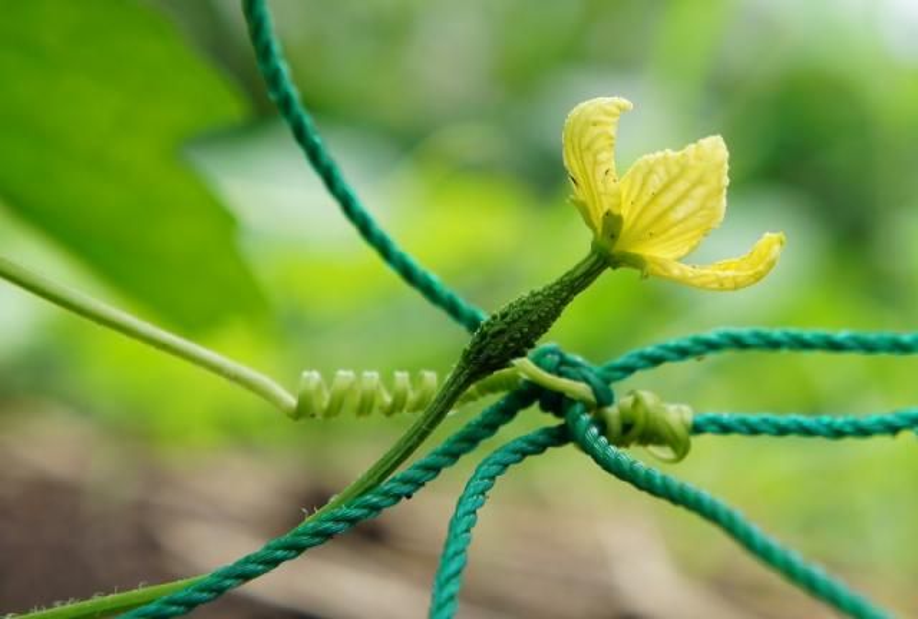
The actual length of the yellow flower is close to 2.5 cm.
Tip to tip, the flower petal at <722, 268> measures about 1.6 cm.
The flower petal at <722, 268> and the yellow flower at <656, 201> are 1.1 cm apart.
